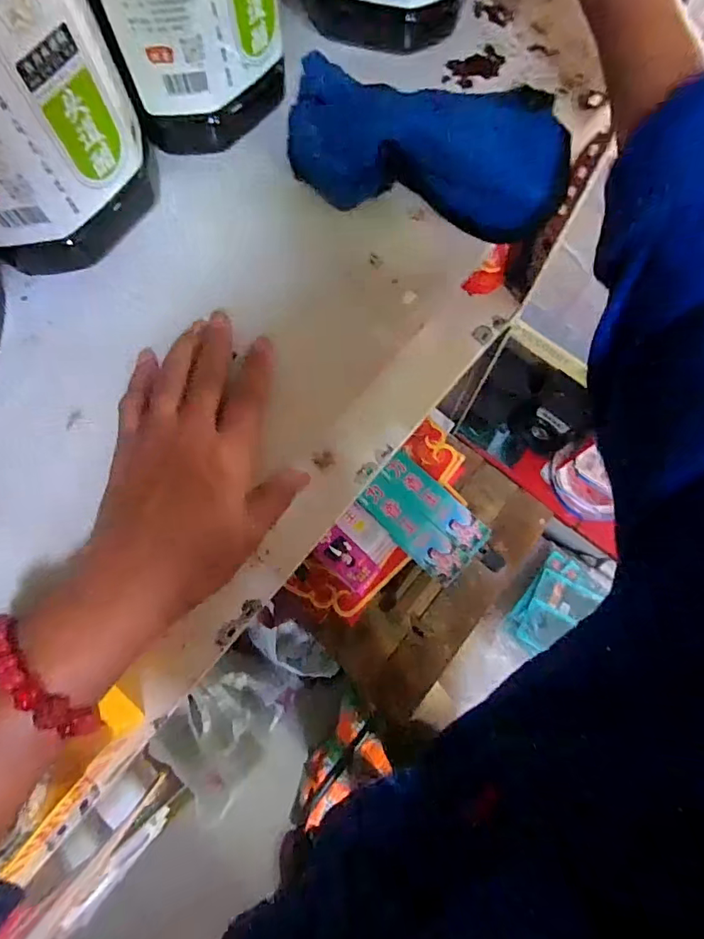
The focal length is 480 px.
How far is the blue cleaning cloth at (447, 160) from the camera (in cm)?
32.1
